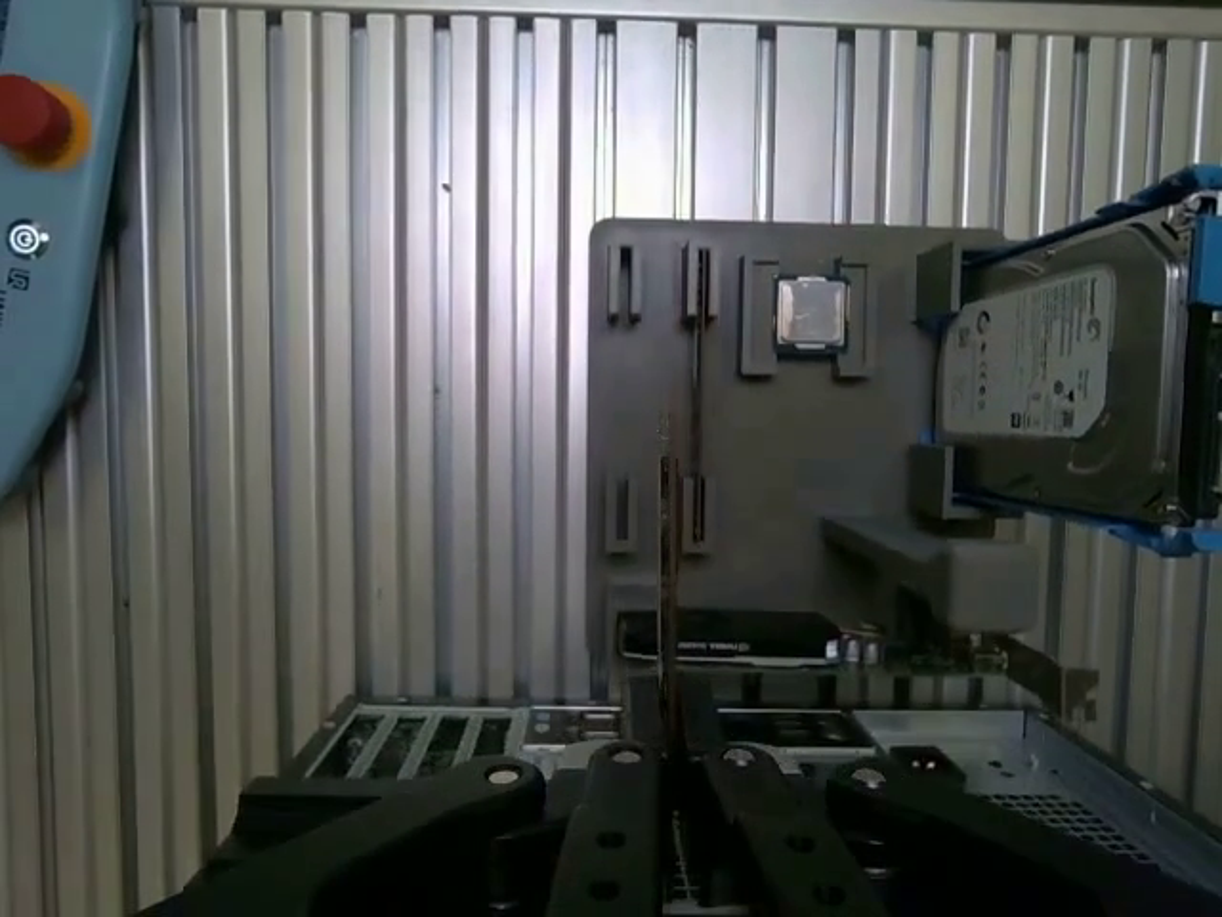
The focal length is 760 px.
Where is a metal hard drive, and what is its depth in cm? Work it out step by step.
Location: (1079, 362)
Edges: (1075, 514), (1083, 226)
Size in pixels = √((1083 - 1075)² + (514 - 226)²) = 288 px
Actual size ≈ 10.4 cm
Depth = focal length · actual size / size in pixels = 760 · 10.4 / 288 = 27.4 cm
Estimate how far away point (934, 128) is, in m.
0.368
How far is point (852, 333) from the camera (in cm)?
35.7
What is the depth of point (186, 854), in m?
0.380
